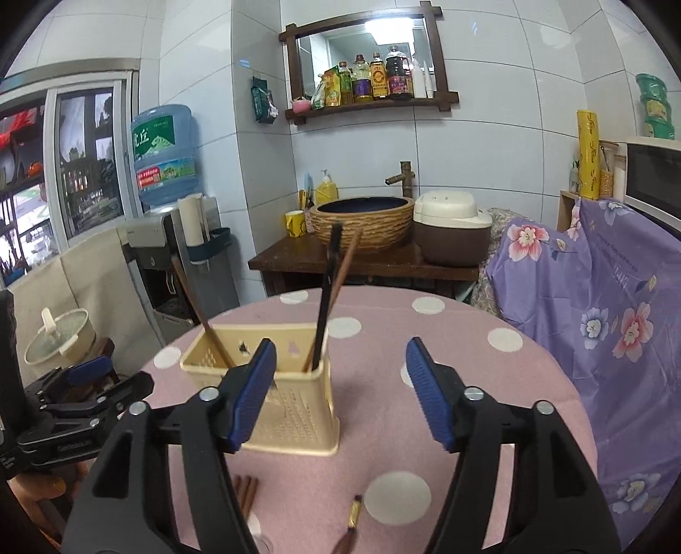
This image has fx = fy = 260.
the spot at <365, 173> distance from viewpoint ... 111 centimetres
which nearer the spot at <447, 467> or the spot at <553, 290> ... The spot at <447, 467>
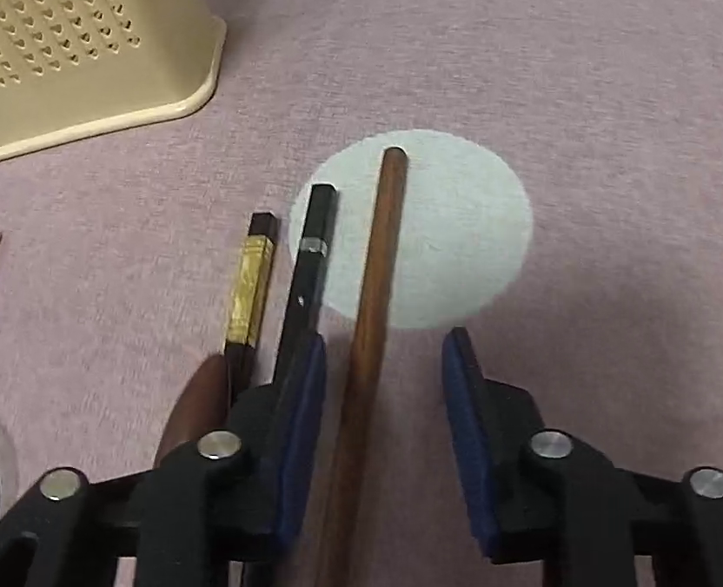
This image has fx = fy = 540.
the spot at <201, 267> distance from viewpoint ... 16 centimetres
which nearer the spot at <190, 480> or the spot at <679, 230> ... The spot at <190, 480>
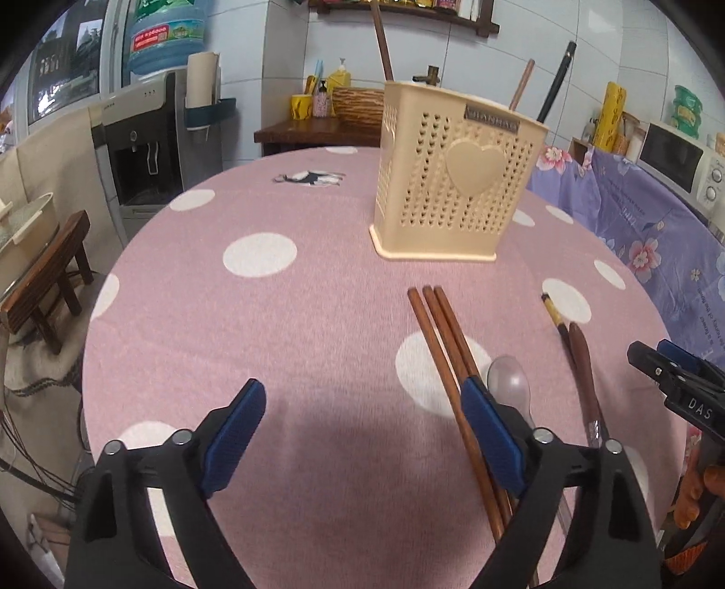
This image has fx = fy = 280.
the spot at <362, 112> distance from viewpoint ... 68 centimetres
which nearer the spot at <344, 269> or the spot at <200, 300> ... The spot at <200, 300>
